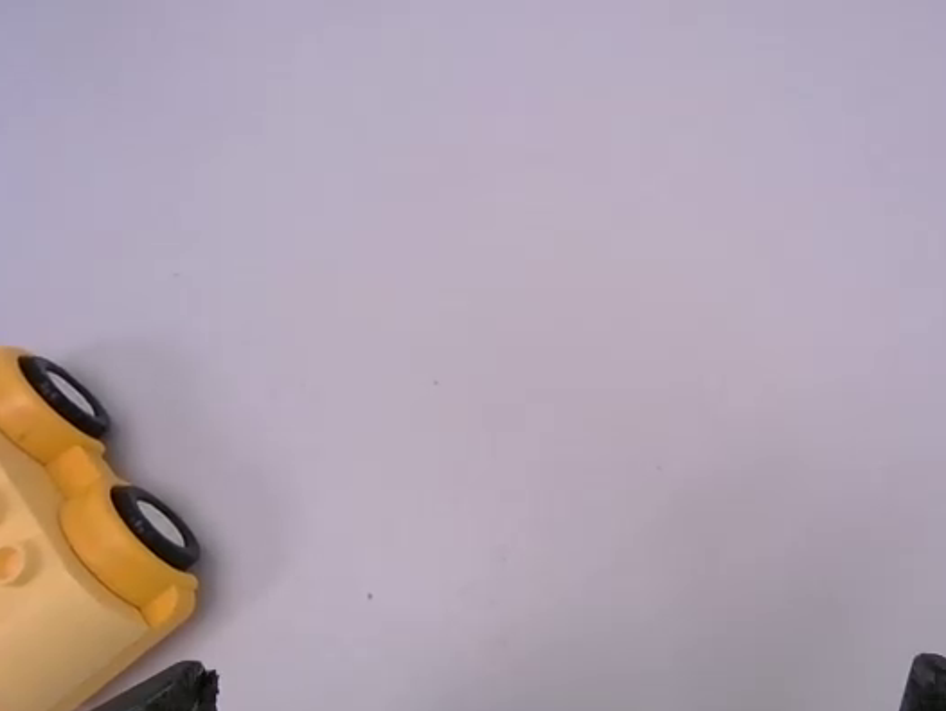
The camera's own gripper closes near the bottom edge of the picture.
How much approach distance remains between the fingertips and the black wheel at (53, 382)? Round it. 0.10 metres.
